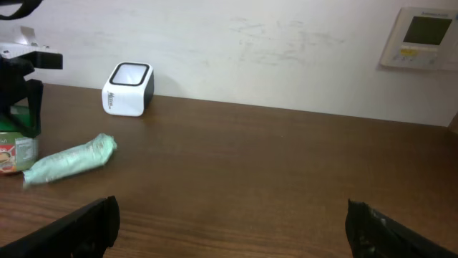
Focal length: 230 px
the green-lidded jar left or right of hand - left
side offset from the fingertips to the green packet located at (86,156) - left by 20.4 centimeters
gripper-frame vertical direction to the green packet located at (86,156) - down
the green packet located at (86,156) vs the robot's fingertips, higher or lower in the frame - higher
